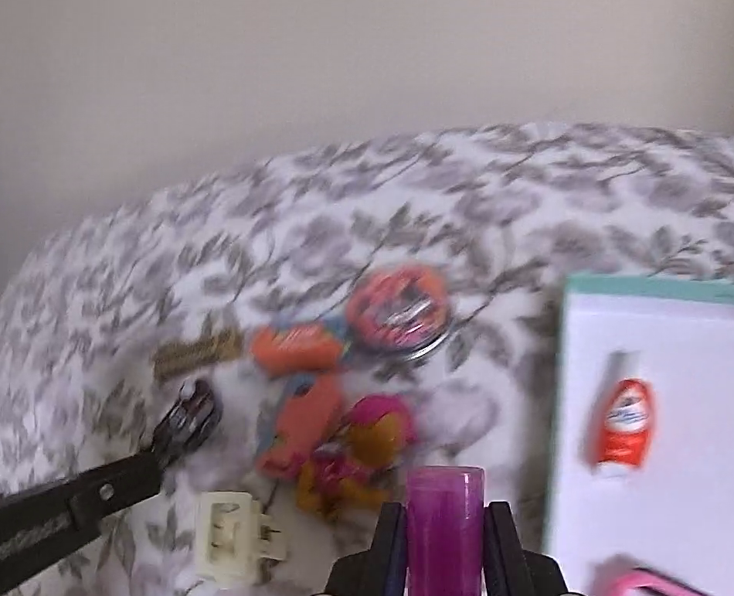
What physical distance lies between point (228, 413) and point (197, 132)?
44.0 centimetres

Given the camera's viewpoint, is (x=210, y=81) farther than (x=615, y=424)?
Yes

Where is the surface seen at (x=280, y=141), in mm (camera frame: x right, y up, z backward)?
(-114, 202, -585)

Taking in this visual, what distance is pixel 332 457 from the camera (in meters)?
0.241

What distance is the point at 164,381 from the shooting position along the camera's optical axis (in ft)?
1.215

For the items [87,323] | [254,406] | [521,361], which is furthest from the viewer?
[87,323]

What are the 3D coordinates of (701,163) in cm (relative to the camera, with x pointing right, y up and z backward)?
(30.9, 14.7, -36.4)

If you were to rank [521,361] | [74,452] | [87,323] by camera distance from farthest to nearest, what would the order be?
[87,323] > [74,452] > [521,361]

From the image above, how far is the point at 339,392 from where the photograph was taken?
11.38 inches

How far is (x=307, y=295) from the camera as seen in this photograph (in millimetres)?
377

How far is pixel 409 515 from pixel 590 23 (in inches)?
19.43

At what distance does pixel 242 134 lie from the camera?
1.938 ft

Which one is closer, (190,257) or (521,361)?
(521,361)

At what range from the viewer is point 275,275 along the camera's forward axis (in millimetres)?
408

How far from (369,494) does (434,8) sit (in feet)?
1.508

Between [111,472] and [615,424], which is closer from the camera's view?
[111,472]

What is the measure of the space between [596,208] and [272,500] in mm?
325

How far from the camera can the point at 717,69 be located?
1.213ft

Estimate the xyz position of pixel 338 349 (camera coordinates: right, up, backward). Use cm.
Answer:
(-1.9, -3.2, -30.5)

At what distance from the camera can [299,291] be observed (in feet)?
1.259

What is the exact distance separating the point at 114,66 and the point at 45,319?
35.5 centimetres

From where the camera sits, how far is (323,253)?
408mm

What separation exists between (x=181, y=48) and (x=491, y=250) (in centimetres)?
47.6
